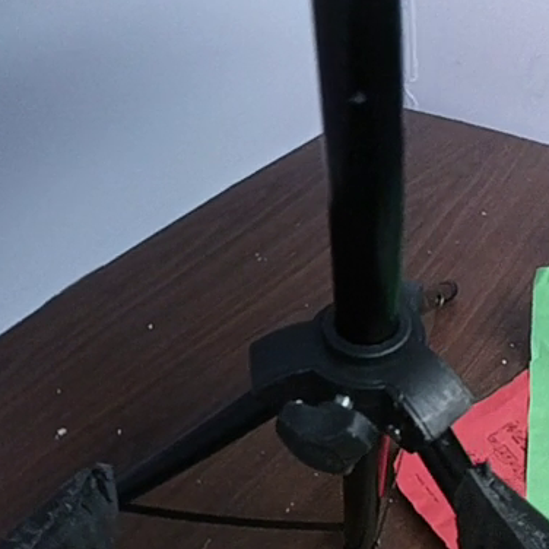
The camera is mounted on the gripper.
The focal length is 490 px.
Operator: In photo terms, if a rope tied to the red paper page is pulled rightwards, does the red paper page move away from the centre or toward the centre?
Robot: away from the centre
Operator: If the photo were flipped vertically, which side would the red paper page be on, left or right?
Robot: right
